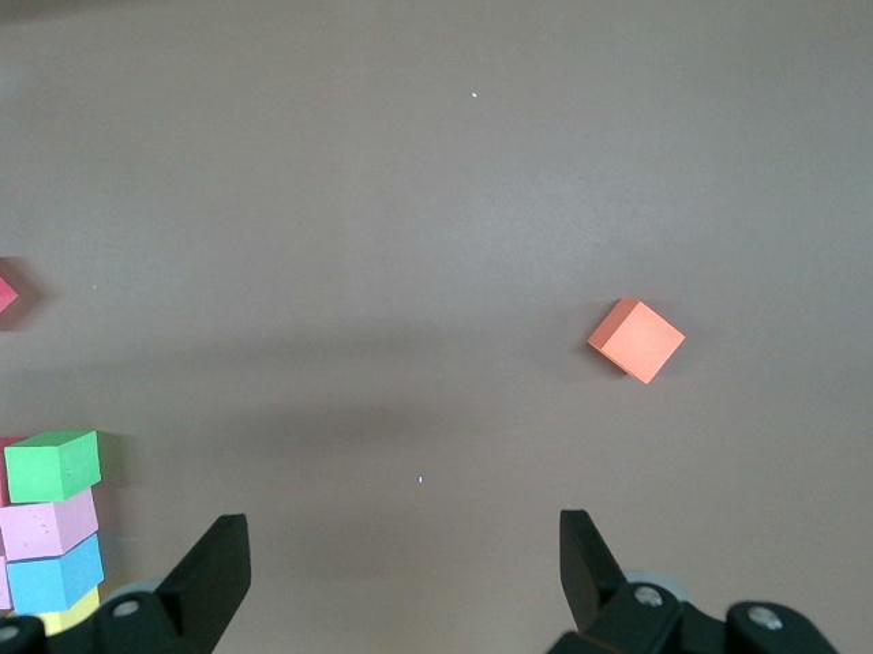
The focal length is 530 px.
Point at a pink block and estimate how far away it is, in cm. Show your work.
Position in the image: (49, 527)
Opposite edges: (44, 503), (56, 557)
Apparent span = √((56 - 44)² + (557 - 503)²) = 55 px
True span ≈ 6.0 cm
Depth = focal length × true span / apparent span = 530 × 6.0 / 55 = 57.8 cm
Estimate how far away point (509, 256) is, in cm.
57.9
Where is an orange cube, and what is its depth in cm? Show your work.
Position in the image: (632, 337)
Opposite edges: (608, 316), (664, 361)
Apparent span = √((664 - 608)² + (361 - 316)²) = 72 px
True span ≈ 7.2 cm
Depth = focal length × true span / apparent span = 530 × 7.2 / 72 = 53.0 cm
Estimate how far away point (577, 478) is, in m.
0.602
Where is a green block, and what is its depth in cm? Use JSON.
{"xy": [52, 466], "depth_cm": 55.9}
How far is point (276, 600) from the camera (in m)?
0.628
